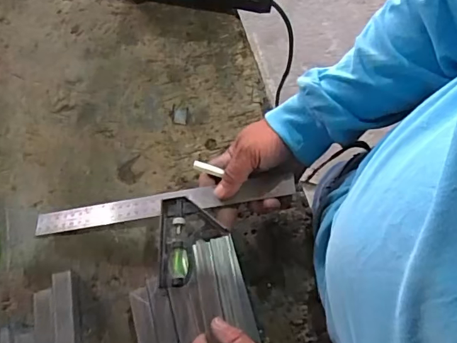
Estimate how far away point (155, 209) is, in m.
0.47
